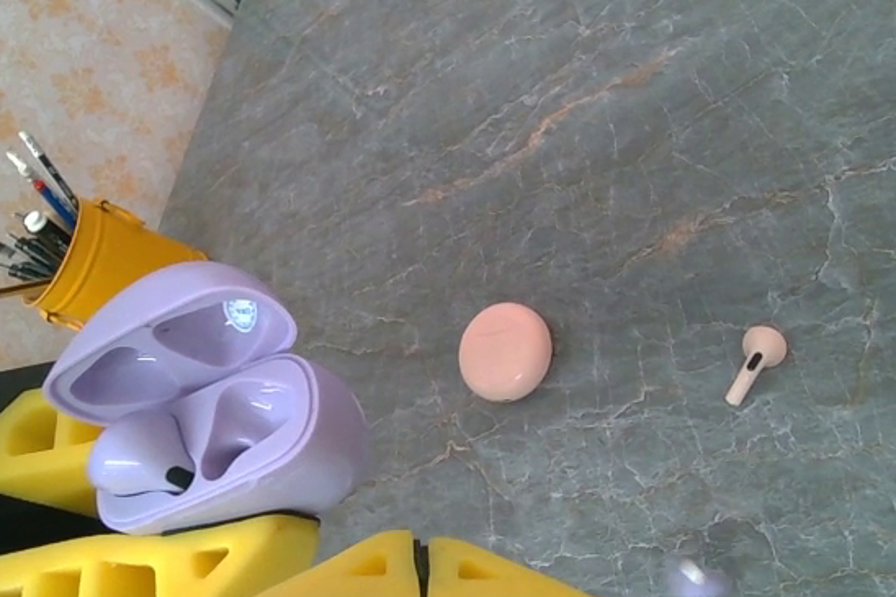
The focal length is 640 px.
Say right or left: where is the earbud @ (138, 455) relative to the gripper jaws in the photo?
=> Left.
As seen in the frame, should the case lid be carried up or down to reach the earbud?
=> Down.
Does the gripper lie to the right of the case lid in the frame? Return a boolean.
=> True
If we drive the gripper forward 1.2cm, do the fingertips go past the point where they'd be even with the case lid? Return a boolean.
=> False
